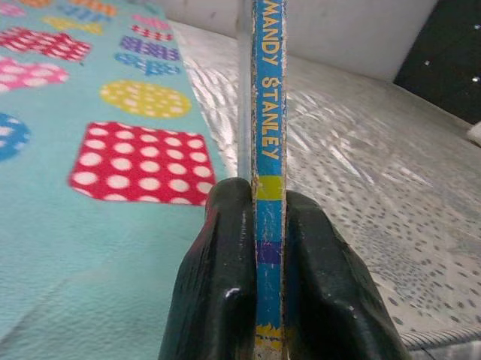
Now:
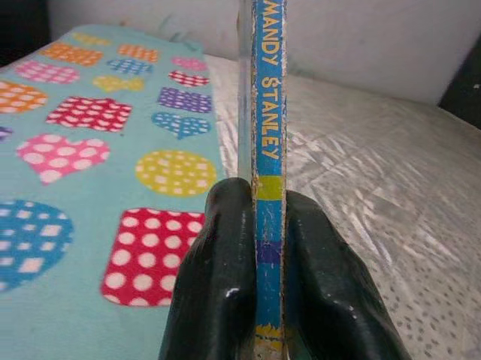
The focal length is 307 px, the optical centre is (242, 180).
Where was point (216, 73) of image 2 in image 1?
[181, 35]
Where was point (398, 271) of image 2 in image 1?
[381, 190]
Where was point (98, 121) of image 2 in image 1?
[52, 50]
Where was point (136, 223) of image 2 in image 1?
[105, 133]
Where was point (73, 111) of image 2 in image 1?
[20, 38]
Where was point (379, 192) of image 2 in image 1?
[353, 134]
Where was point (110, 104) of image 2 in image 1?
[65, 39]
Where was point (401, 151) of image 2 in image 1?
[367, 109]
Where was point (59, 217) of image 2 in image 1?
[10, 121]
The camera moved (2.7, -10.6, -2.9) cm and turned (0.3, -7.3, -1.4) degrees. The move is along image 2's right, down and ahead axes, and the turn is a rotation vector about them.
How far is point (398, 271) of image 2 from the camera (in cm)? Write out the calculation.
Same point in image 1: (381, 190)
Lens distortion: small
Without the rotation = (381, 190) rotated by (-0.3, 7.3, 1.4) degrees = (431, 197)
Shift in y = 197 − 271 = -74 px
Pixels from centre = 197 − 180 = 17 px
Depth = (focal length × move down − pixels from centre × move ahead) ÷ shift = (307 × (-10.6) − 17 × (-2.9)) ÷ (-74) = (-3254.2 − (-49.3)) ÷ (-74) = -3204.9 ÷ (-74) = 43.3 cm
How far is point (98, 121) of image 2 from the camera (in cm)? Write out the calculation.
Same point in image 1: (52, 50)
Lens distortion: small
Without the rotation = (52, 50) rotated by (-0.3, 7.3, 1.4) degrees = (106, 56)
Shift in y = 56 − 121 = -65 px
Pixels from centre = 56 − 180 = -124 px
Depth = (focal length × move down − pixels from centre × move ahead) ÷ shift = (307 × (-10.6) − (-124) × (-2.9)) ÷ (-65) = (-3254.2 − 359.6) ÷ (-65) = -3613.8 ÷ (-65) = 55.6 cm
